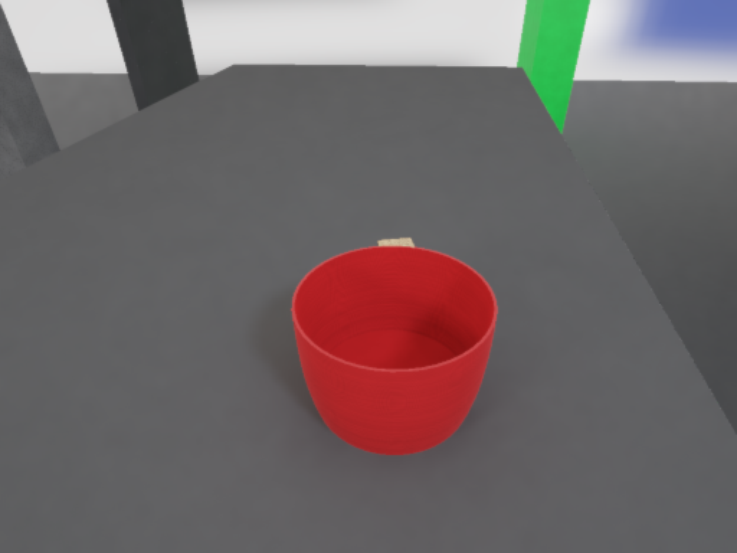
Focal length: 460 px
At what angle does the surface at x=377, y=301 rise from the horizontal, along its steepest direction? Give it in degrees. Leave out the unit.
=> 84
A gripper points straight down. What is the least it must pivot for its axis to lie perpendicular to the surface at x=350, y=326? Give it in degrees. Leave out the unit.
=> 80
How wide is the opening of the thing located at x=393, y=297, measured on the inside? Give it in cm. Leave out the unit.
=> 11.0
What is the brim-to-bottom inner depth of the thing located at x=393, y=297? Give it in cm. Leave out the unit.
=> 6.7
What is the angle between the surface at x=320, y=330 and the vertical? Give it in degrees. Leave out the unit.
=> 6
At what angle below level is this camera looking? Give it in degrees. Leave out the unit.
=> 35
